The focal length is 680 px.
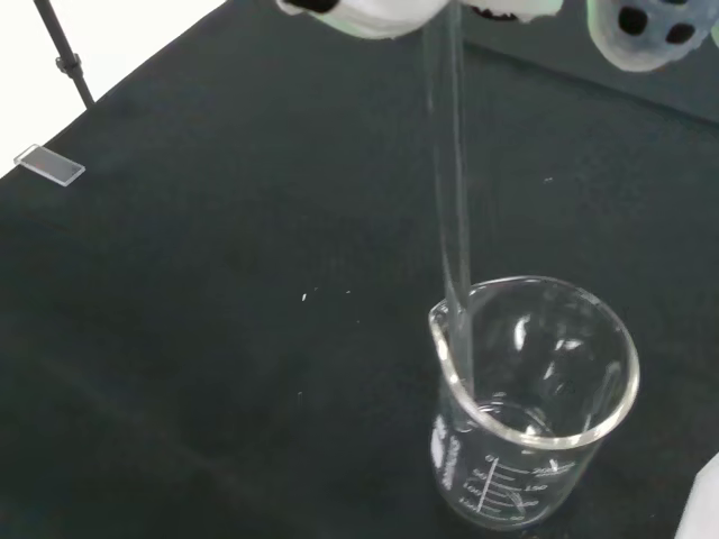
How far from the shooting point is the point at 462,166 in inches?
16.96

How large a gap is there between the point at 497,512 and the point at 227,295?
181mm

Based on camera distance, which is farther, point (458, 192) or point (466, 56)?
point (466, 56)

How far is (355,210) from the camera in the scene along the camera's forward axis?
412 millimetres

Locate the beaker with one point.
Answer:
(528, 405)

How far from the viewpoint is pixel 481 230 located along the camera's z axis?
0.399 metres

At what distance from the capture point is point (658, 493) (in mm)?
304

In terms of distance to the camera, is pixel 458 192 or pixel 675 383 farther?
pixel 458 192

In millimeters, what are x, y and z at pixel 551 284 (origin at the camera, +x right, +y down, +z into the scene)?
(70, 5, 257)

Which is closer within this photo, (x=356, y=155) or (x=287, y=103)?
(x=356, y=155)

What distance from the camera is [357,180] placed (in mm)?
427

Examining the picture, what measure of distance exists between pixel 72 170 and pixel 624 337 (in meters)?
0.348

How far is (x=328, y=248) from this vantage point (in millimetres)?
394

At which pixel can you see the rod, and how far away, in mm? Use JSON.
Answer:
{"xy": [452, 181], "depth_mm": 423}

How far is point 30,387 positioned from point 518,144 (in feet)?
1.034

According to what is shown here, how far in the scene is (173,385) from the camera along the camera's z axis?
1.124 ft

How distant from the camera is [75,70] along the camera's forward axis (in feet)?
3.412

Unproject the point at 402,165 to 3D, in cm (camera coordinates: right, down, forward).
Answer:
(2.5, -6.7, 43.4)

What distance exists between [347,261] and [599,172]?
0.551 ft
